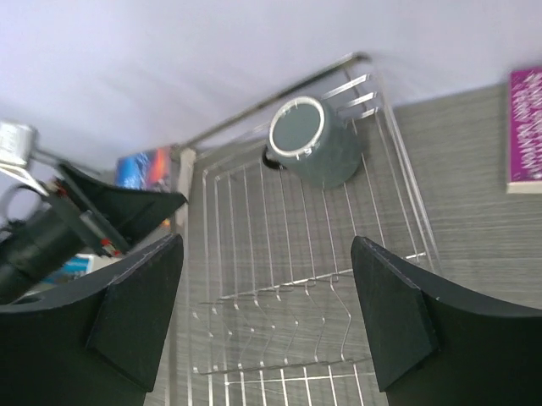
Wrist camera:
The gripper is over the dark grey mug and must go to the purple book. Which way across the image should it move, left or right?
Answer:
right
Which vertical edge of the frame is not the closest one to the purple book, left or right?
Answer:
left
If you cropped rows off the bottom of the photo one at a time, which of the purple book or the dark grey mug would disappear first?
Answer:
the dark grey mug
